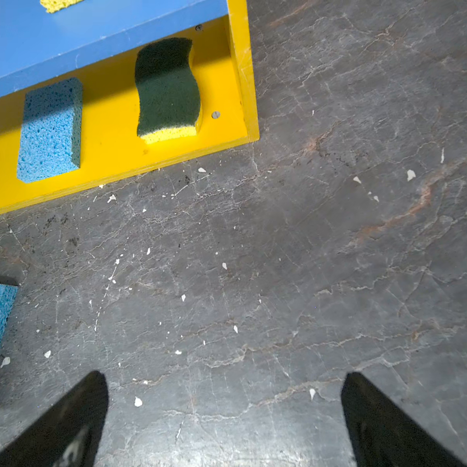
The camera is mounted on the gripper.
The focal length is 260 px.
Query: Suppose the picture were reflected as in a mirror. Where would the green sponge near (x=165, y=81) sit relative to the gripper, right or left?
Result: right
Query: After a horizontal flip of the picture, which one should I tell a viewer is the leftmost, the green sponge near (x=165, y=81) or the light blue sponge near (x=51, y=127)?
Result: the green sponge
Query: Does the part of the blue board near (x=17, y=44) fall inside the left half of the frame?
Result: yes
Query: Which gripper side, right or left, should face away from the light blue sponge near (x=51, y=127) for a sideways push, as the camera sees it?
Result: right
